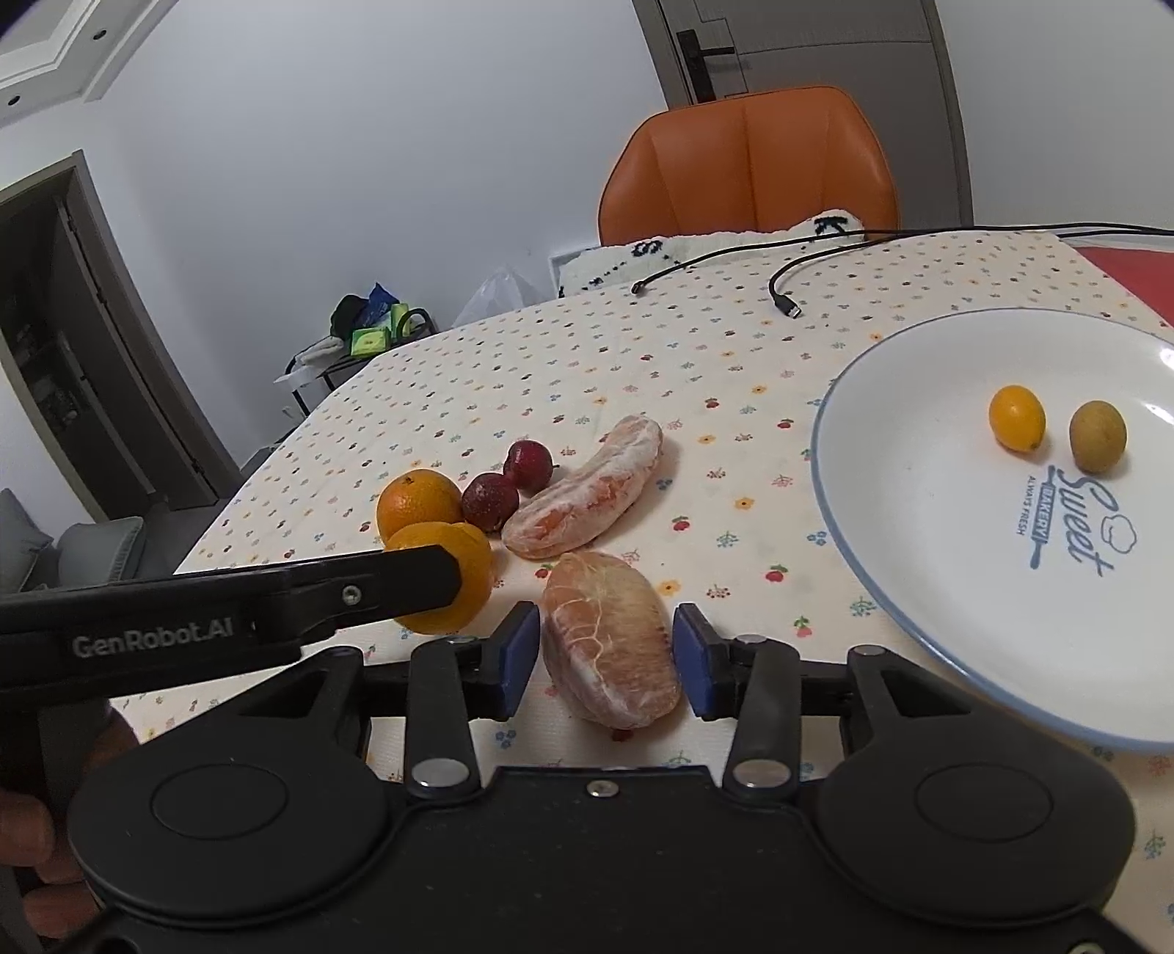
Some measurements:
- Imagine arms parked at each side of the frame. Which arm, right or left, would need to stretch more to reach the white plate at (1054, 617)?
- left
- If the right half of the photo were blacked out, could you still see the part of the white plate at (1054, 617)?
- no
